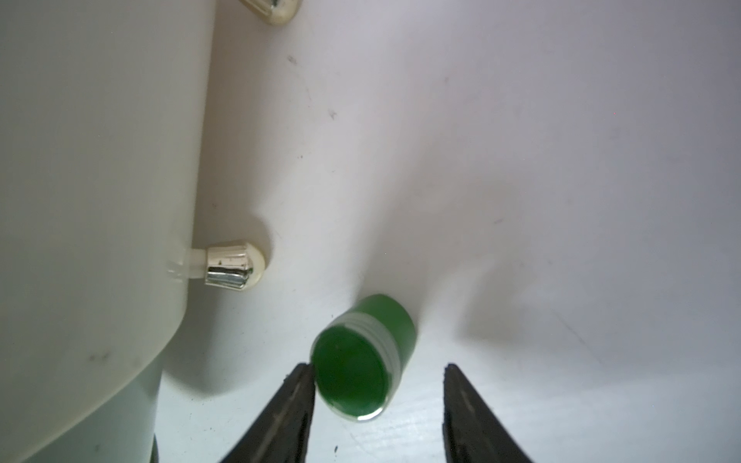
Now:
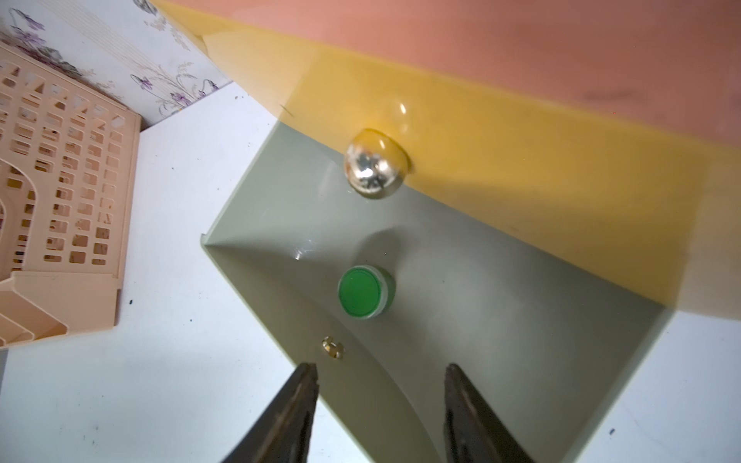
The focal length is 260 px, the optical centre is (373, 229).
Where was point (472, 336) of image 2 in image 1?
[219, 370]
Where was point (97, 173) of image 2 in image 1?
out of view
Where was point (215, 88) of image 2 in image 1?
out of view
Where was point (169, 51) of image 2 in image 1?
out of view
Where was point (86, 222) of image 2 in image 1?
out of view
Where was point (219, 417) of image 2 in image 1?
out of view
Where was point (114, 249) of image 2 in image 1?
out of view
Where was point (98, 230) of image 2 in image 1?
out of view
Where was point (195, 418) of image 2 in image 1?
out of view
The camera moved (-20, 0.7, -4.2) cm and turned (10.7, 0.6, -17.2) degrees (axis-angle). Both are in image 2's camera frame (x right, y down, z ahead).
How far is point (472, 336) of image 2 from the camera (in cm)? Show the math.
In image 1: (219, 370)
Lens distortion: small, but non-square pixels can throw off triangulation
Depth by eye ≈ 19.3 cm
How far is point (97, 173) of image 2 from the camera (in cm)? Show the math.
In image 1: out of view, so can't triangulate
Depth by eye ≈ 36.6 cm
